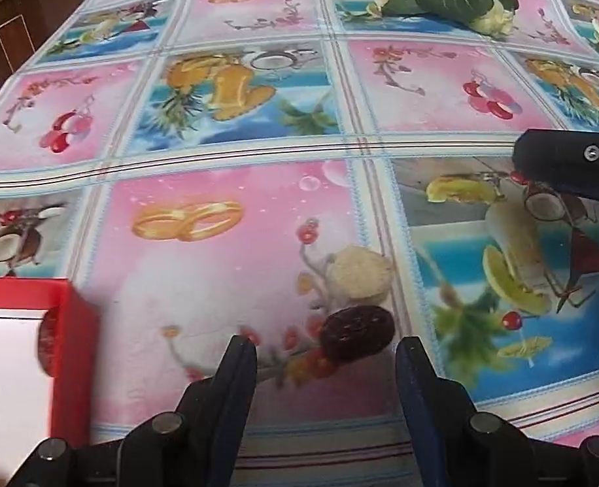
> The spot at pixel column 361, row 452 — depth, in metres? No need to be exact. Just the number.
0.12
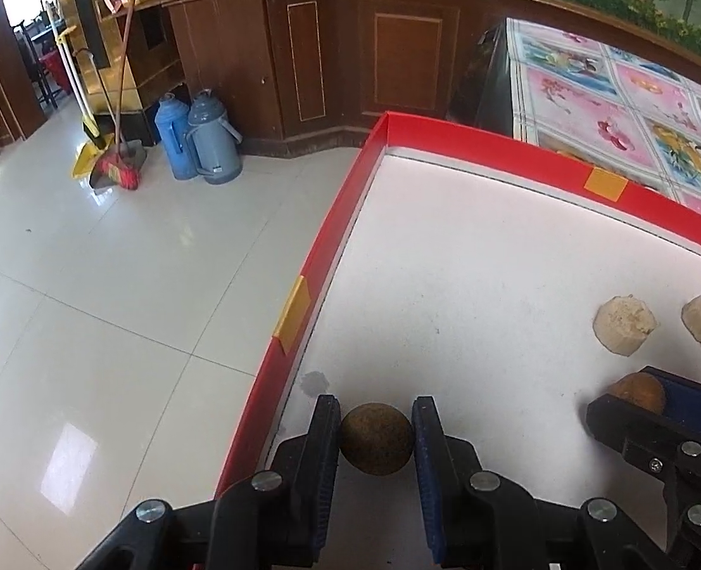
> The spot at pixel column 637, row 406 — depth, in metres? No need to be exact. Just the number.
0.11
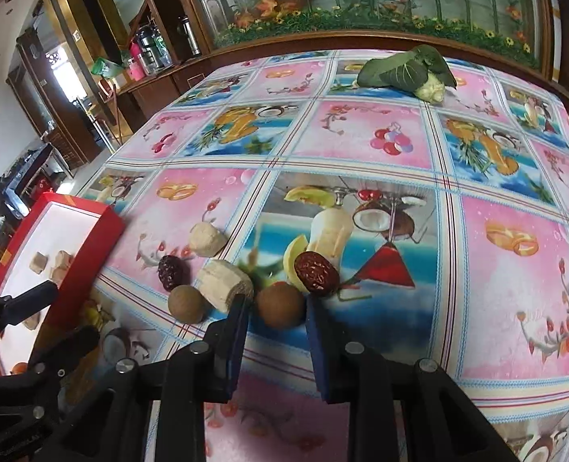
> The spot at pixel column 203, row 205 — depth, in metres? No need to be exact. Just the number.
0.20
